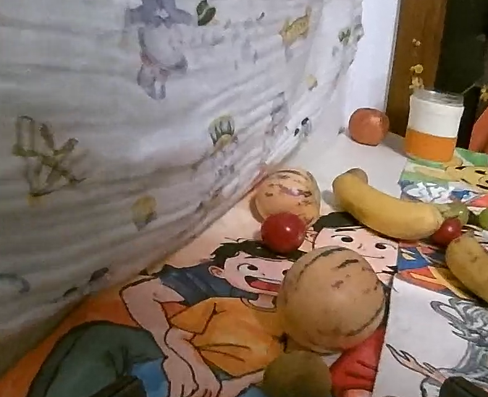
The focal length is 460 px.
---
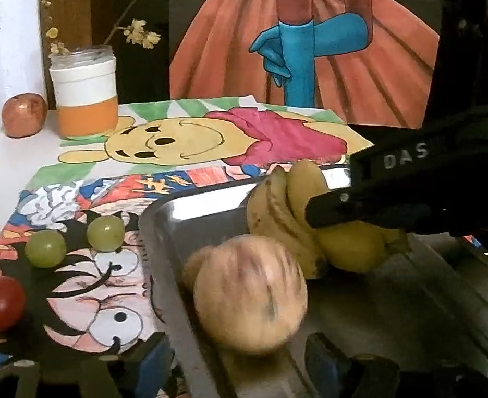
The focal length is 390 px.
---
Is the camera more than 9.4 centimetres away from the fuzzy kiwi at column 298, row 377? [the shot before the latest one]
Yes
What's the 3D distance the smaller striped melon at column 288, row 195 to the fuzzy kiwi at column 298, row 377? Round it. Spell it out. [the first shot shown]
Nineteen centimetres
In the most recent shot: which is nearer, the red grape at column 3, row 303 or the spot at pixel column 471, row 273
The red grape at column 3, row 303
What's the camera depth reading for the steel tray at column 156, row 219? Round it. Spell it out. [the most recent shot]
Twenty-seven centimetres
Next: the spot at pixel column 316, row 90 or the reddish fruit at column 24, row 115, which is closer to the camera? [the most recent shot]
The reddish fruit at column 24, row 115
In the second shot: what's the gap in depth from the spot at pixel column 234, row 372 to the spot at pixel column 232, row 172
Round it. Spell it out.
Seventeen centimetres
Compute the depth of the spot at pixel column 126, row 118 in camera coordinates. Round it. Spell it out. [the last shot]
Fifty centimetres
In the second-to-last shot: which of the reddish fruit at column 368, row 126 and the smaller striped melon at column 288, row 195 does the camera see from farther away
The reddish fruit
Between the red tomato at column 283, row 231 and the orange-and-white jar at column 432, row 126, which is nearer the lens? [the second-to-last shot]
The red tomato
